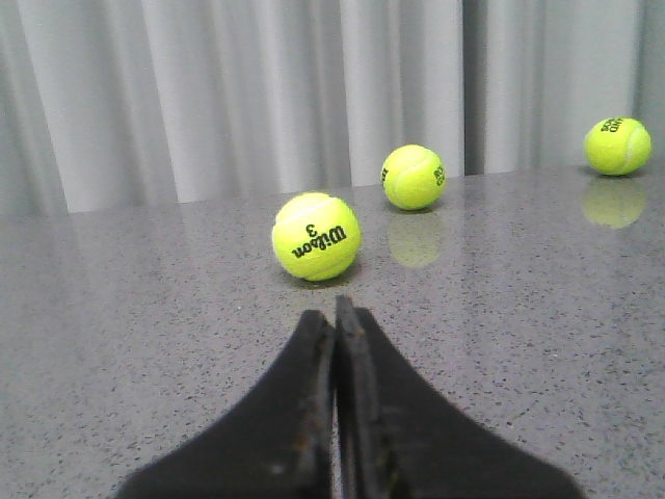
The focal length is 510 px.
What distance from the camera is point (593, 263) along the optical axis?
38.0 cm

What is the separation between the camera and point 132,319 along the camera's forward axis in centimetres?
36.7

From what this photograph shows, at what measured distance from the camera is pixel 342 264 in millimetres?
380

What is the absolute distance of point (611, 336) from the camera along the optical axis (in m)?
0.290

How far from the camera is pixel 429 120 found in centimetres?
65.5

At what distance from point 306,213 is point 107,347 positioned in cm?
15.9

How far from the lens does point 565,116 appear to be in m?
0.668

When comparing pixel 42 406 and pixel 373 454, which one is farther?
pixel 42 406

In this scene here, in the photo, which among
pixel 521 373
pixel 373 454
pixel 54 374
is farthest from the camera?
pixel 54 374

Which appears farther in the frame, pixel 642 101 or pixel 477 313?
pixel 642 101

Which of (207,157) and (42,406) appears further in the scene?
(207,157)

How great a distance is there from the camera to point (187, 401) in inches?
10.66

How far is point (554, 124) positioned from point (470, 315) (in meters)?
0.445

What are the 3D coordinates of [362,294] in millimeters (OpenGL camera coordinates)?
(21, -49, -368)

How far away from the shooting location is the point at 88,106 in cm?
63.1

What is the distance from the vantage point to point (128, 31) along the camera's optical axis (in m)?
0.610

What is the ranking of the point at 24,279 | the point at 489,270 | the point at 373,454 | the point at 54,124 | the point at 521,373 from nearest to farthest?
1. the point at 373,454
2. the point at 521,373
3. the point at 489,270
4. the point at 24,279
5. the point at 54,124

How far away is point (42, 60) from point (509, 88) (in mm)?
560

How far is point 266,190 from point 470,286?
375mm

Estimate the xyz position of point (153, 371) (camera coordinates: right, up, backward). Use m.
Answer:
(-0.106, -0.085, -0.301)

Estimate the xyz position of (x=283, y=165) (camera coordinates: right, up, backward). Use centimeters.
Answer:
(-6.5, 7.8, -65.8)

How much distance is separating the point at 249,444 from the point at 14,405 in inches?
11.10

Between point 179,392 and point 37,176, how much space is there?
20.35 inches
